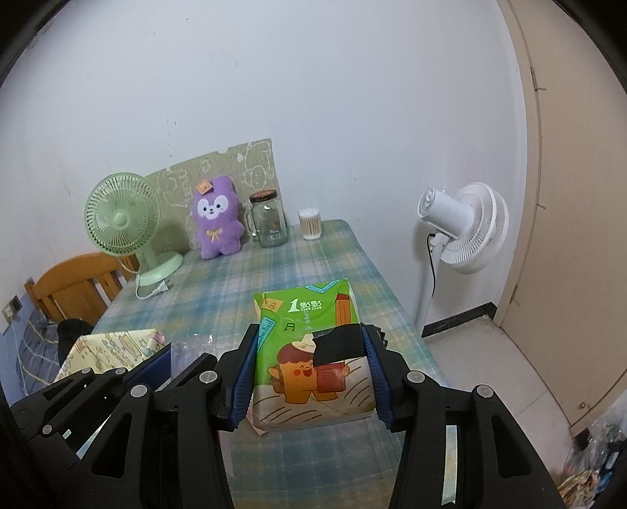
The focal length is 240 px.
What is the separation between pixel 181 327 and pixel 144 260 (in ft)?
1.580

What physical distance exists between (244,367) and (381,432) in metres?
0.209

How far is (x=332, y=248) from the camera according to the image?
22.70 inches

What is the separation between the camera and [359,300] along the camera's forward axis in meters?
0.402

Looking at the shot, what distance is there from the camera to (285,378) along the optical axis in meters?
0.091

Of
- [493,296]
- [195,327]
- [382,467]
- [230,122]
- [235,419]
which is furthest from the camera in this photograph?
[493,296]

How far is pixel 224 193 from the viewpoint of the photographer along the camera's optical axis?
60.7 centimetres

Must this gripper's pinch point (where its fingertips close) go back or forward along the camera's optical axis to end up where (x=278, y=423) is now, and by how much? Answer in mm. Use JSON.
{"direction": "back", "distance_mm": 48}

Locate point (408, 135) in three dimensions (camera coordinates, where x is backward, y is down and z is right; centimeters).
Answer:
(-62.8, -42.1, 30.4)

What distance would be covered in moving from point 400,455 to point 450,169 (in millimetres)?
846

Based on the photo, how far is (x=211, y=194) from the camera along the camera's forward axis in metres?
0.602

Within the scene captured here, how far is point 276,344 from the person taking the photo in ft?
0.336

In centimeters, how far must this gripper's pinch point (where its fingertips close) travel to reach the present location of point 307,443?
17.0

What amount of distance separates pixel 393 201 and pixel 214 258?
1.898 ft

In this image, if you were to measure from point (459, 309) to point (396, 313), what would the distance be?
0.980 metres

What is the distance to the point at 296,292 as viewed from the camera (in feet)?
0.399

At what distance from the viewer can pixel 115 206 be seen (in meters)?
0.422

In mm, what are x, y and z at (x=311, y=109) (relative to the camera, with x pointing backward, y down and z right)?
(-566, -449, 0)

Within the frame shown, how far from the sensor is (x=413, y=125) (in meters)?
0.612

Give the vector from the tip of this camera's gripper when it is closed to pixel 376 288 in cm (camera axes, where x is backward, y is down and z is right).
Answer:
(-29.1, -0.4, 11.5)

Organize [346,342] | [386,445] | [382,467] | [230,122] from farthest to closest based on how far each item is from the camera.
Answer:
[230,122] > [386,445] > [382,467] > [346,342]

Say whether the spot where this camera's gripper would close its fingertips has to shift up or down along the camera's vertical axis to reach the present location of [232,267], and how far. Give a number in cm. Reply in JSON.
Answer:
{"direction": "up", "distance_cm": 4.2}

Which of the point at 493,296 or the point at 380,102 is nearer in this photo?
the point at 380,102

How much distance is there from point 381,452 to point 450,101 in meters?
0.933

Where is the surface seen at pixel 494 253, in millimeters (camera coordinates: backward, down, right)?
(-505, -43, 486)

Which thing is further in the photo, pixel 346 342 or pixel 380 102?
pixel 380 102

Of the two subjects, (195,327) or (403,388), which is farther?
(195,327)
